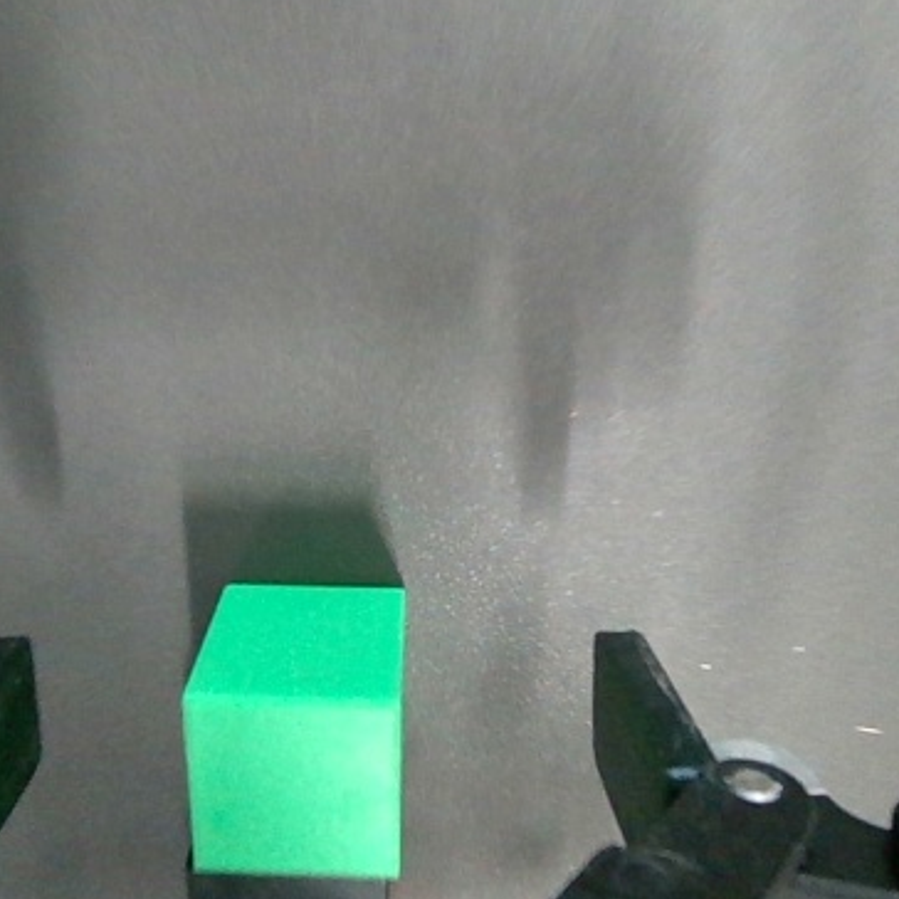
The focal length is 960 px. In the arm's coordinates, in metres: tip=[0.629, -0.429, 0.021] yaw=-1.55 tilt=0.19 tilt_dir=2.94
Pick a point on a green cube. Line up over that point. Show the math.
Green cube: pixel (297, 727)
Where the gripper would land: (318, 698)
Error right in the picture ≈ -0.002 m
Error up in the picture ≈ 0.006 m (as if seen from straight overhead; perspective puts the point's pixel below the landing spot)
Picture right, in the arm's axes = (cos(yaw), sin(yaw)) = (cos(-1.55), sin(-1.55)) = (0.021, -1.000)
Picture up, in the arm's axes = (-sin(yaw), cos(yaw)) = (1.000, 0.021)
Move = error right × picture right + error up × picture up = -0.002 × (0.021, -1.000) + 0.006 × (1.000, 0.021) = (0.006, 0.002) m
Goal = tip + move = (0.629, -0.429) + (0.006, 0.002) = (0.635, -0.427) m
Length of the move = √(0.006² + 0.002²) = 0.006 m
Already lined up (within 0.02 m)? 0.006 < 0.02, so yes
